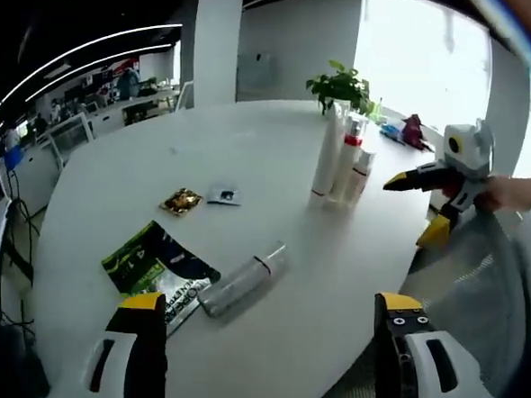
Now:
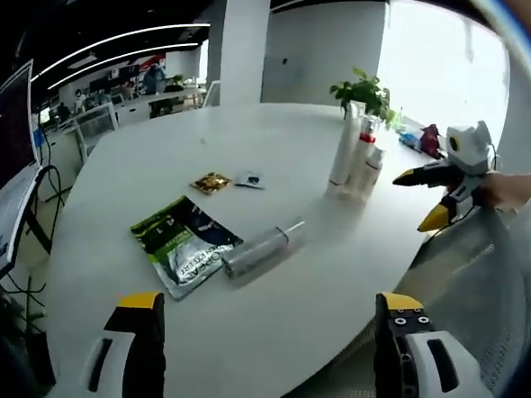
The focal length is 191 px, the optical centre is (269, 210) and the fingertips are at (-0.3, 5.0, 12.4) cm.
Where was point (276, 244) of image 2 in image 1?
[256, 277]
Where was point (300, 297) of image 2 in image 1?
[287, 333]
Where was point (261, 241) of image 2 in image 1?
[239, 274]
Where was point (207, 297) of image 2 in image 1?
[187, 340]
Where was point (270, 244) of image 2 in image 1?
[249, 277]
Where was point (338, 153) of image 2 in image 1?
[321, 159]
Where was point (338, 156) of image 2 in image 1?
[321, 162]
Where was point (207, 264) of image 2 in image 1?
[184, 303]
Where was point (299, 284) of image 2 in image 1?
[285, 318]
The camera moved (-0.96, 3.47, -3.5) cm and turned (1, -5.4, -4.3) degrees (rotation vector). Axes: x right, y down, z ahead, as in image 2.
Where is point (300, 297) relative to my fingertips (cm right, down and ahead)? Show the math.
In image 1: (287, 333)
Lens distortion: too large to triangulate
Estimated depth ~ 20.5 cm
Right of the camera ~ 3.6 cm
Down from the camera ~ 10.1 cm
From the fingertips = (right, down, depth) - fingertips = (3.6, 10.1, 20.5) - (-0.3, 5.0, 12.4) = (3.9, 5.1, 8.1) cm
Between the fingers? no
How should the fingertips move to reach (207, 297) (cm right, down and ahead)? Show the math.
In image 1: (187, 340)
Lens distortion: too large to triangulate
Estimated depth ~ 19.4 cm
Right of the camera ~ -7.1 cm
Down from the camera ~ 9.9 cm
From the fingertips = (right, down, depth) - fingertips = (-7.1, 9.9, 19.4) - (-0.3, 5.0, 12.4) = (-6.8, 4.9, 7.0) cm
Between the fingers? no
